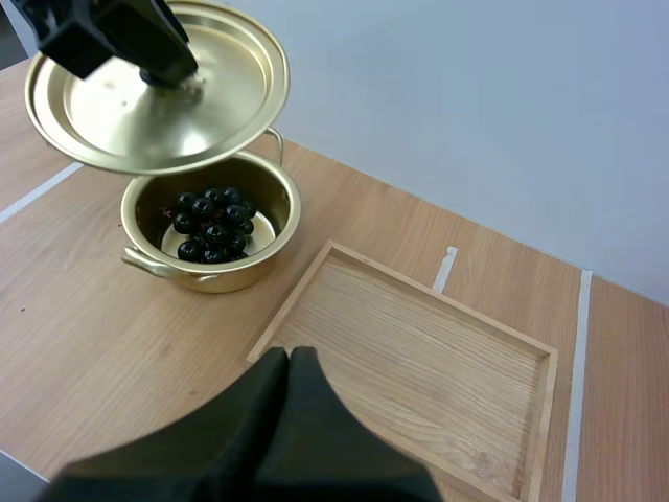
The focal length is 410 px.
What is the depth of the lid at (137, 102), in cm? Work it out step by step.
Actual span ≈ 16.3 cm
Edges: (47, 140), (279, 44)
Span in pixels = √((279 - 47)² + (140 - 44)²) = 251 px
Depth = focal length × actual span / span in pixels = 410 × 16.3 / 251 = 26.6 cm
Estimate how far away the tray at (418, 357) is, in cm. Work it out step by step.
Actual span ≈ 25.7 cm
Edges: (280, 310), (545, 441)
Span in pixels = √((545 - 280)² + (441 - 310)²) = 296 px
Depth = focal length × actual span / span in pixels = 410 × 25.7 / 296 = 35.6 cm
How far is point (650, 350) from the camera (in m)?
0.44
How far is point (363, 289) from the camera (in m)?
0.42
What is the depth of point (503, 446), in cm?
34.9
